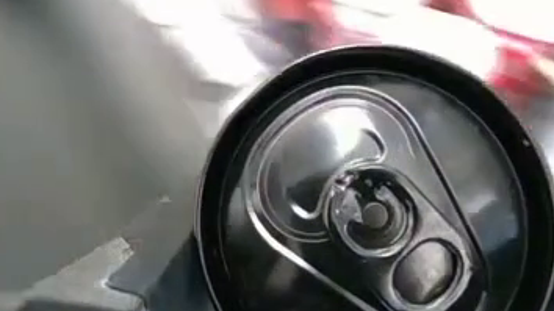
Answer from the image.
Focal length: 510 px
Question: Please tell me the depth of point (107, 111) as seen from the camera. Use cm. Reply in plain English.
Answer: The depth of point (107, 111) is 47 cm.

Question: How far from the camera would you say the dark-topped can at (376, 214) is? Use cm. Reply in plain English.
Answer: From the lens, the dark-topped can at (376, 214) is about 8 cm away.

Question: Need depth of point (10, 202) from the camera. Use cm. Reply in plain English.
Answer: In camera coordinates, point (10, 202) has a depth of 44 cm.

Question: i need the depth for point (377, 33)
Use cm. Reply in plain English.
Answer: Point (377, 33) sits 33 cm from the camera.

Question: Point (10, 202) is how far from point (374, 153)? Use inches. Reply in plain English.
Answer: Going straight from point (374, 153) to point (10, 202) covers 17 in.

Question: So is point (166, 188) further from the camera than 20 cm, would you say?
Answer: yes

